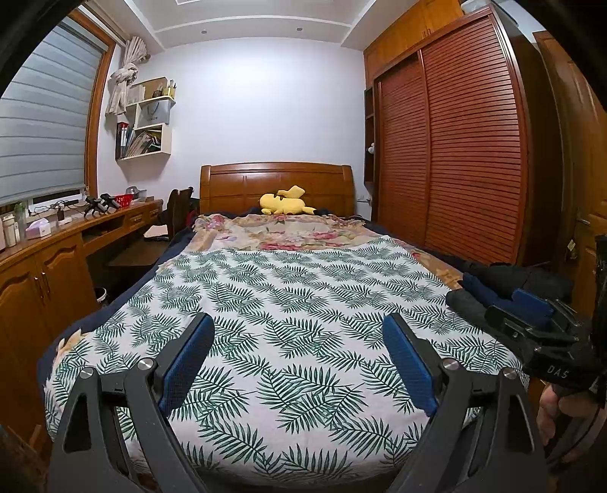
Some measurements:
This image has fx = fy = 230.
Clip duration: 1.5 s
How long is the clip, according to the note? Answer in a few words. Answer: 1.5 s
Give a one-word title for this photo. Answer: Bedroom
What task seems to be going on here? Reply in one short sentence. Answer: Someone seems to be tidying or making a bed with hand-held grippers.
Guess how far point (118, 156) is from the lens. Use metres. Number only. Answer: 1.52
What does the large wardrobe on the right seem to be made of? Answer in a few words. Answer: Reddish-brown wood
